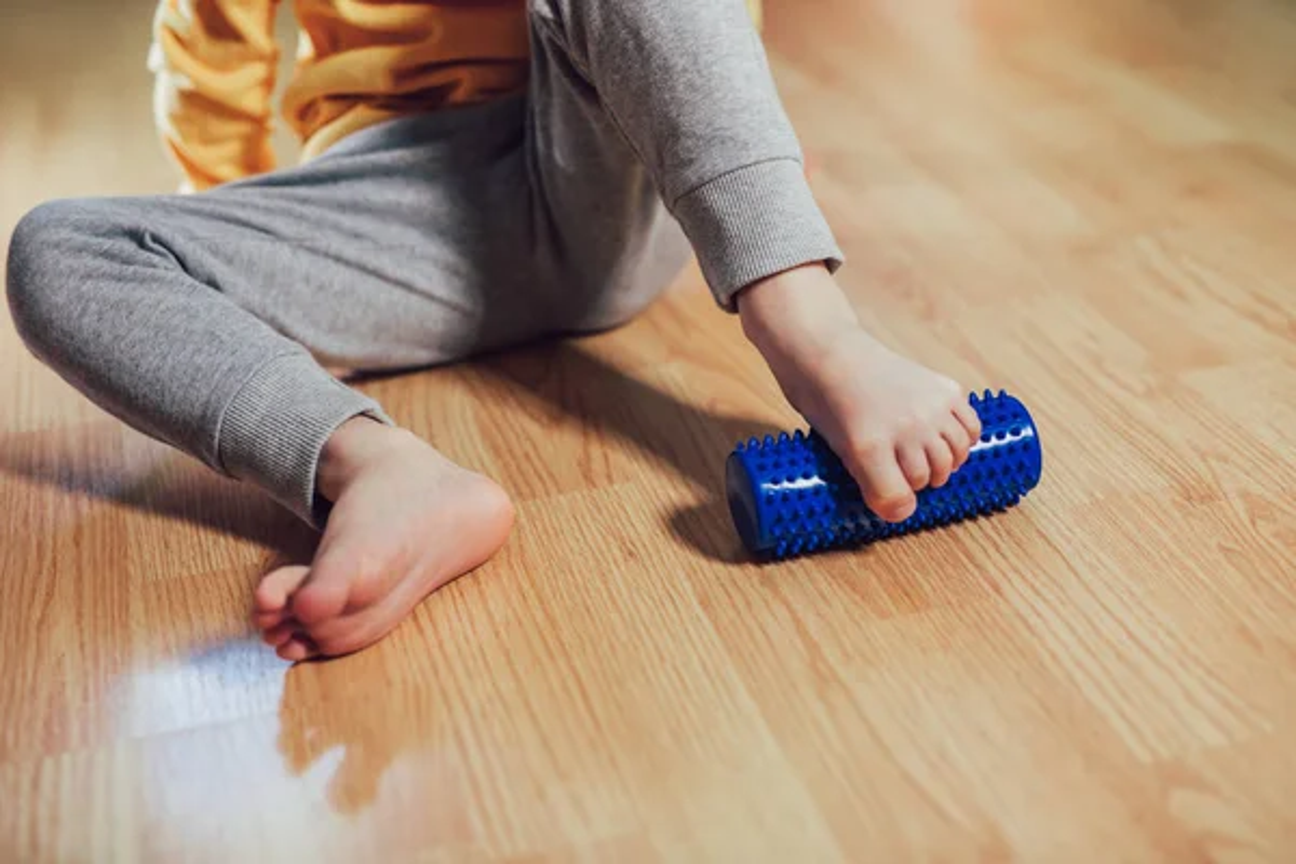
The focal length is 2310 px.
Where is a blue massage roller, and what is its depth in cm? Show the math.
Location: (834, 504)
Opposite edges: (731, 510), (1042, 459)
Size in the image = √((1042 − 731)² + (510 − 459)²) = 315 px
True size ≈ 15.0 cm
Depth = focal length × true size ÷ size in the image = 2310 × 15.0 ÷ 315 = 110.0 cm
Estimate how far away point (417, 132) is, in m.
1.331
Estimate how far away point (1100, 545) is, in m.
1.119
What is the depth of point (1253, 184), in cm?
152.1
